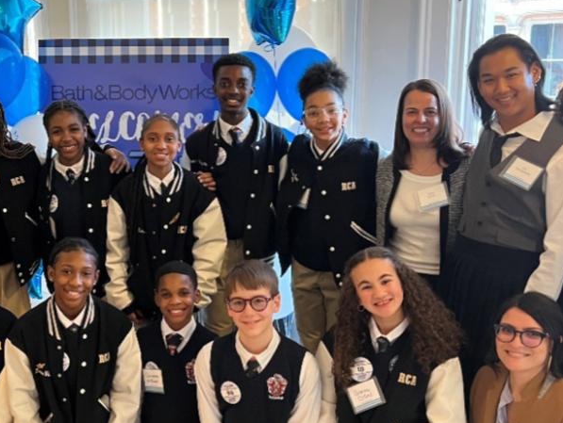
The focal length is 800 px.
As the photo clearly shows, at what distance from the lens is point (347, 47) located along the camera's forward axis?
360 centimetres

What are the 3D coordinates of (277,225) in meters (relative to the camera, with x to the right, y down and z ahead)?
(-0.02, 0.05, 3.09)

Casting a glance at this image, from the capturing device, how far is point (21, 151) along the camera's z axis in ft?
10.0

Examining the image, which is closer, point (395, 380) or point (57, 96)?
point (395, 380)

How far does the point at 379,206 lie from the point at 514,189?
1.54ft

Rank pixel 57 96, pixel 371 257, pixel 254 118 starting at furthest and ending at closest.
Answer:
pixel 57 96 → pixel 254 118 → pixel 371 257

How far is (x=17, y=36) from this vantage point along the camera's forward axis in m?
3.79

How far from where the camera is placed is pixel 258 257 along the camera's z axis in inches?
122

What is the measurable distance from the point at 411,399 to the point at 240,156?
3.74 feet

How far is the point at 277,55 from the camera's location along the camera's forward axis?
11.8 feet

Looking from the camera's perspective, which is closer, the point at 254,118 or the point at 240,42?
the point at 254,118

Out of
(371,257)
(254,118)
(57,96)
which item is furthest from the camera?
(57,96)

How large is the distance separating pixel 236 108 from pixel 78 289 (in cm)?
97

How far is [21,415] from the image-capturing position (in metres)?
2.60

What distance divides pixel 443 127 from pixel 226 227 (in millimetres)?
882

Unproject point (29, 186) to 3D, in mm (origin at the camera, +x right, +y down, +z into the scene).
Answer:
(-984, -102, 3054)

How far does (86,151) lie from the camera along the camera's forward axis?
306 centimetres

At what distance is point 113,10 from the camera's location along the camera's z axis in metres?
4.33

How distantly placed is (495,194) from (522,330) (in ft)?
1.75

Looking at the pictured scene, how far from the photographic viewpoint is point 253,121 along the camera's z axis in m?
3.14

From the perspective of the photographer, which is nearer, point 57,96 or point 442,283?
point 442,283

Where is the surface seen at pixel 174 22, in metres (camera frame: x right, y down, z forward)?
(-0.55, -0.98, 4.14)

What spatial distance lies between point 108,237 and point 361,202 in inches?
37.2
